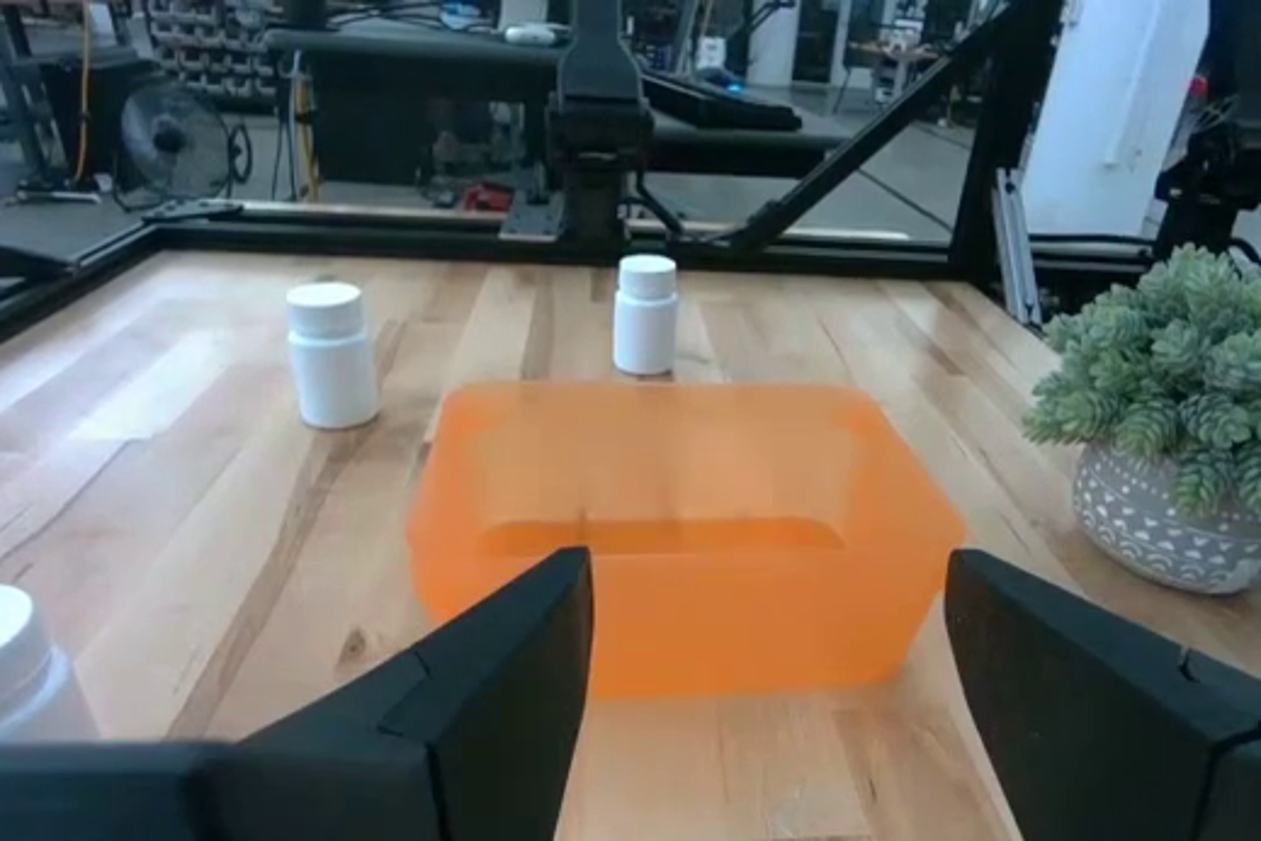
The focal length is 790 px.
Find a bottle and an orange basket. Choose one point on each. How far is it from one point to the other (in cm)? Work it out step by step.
Bottle: pixel (331, 341), depth ~ 41.1 cm
Orange basket: pixel (751, 501), depth ~ 37.7 cm
Gap in the image plane ~ 23.3 cm
Depth gap = 41.1 - 37.7 = 3.4 cm
Total distance = sqrt(gap in the image plane**2 + depth gap**2) = sqrt(23.3**2 + 3.4**2) = 23.5 cm
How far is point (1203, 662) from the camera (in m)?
0.072
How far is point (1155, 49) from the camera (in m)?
3.022
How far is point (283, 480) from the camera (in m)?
0.388
